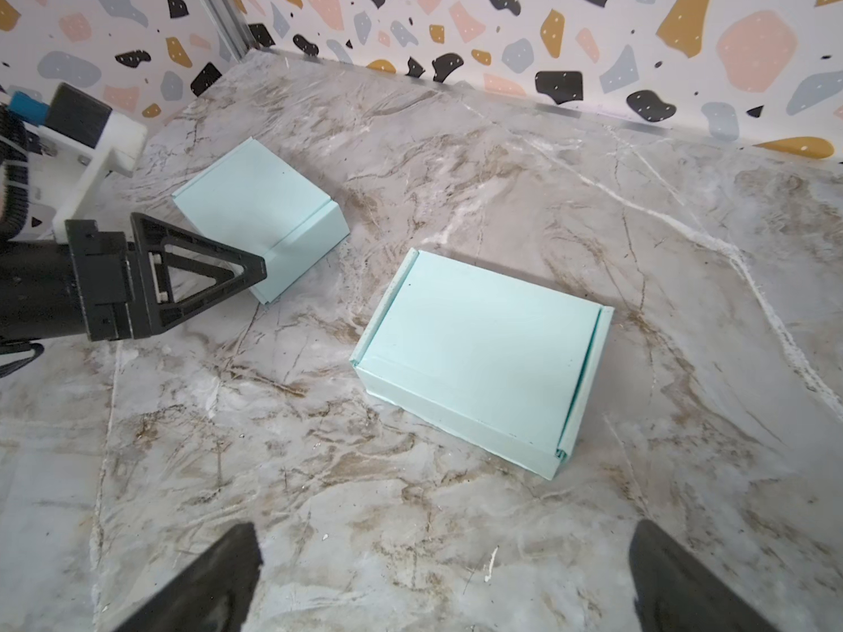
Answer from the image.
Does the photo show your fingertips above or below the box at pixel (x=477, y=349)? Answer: below
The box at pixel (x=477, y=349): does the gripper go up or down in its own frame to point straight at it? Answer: down
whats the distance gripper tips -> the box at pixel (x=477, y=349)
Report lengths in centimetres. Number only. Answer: 16.9
